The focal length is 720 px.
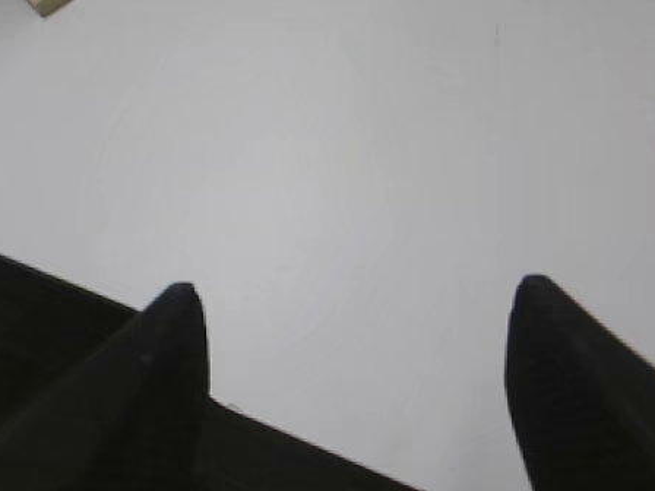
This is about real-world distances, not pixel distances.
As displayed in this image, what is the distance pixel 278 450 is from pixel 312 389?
0.721 m

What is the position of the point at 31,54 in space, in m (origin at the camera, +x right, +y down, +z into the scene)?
(-0.160, -0.104, 0.393)

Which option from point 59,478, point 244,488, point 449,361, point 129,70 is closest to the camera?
point 59,478

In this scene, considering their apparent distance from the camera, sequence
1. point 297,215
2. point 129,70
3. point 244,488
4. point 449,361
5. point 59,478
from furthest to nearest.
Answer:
point 244,488, point 129,70, point 297,215, point 449,361, point 59,478

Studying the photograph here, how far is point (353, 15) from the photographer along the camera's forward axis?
15.52 inches

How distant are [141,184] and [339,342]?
12.8 centimetres

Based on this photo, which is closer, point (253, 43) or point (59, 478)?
point (59, 478)

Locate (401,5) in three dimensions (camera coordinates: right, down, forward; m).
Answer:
(0.042, -0.136, 0.396)

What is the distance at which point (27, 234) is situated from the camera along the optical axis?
35.6 cm

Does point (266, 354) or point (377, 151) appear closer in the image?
point (266, 354)

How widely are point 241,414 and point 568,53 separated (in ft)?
0.823

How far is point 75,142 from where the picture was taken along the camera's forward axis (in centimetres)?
37.3

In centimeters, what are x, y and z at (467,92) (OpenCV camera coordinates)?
(7.4, -8.1, 37.3)

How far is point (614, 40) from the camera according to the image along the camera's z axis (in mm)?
380

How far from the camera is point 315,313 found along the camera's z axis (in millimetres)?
335

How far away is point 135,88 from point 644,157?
0.876 feet

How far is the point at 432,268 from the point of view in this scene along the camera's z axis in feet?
1.114

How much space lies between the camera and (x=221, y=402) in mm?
323

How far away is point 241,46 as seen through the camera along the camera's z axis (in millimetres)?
390

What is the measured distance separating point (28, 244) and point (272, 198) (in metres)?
0.117

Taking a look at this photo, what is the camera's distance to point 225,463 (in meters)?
1.010

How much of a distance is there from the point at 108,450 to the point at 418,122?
1.009 feet

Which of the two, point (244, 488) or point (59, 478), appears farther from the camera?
point (244, 488)
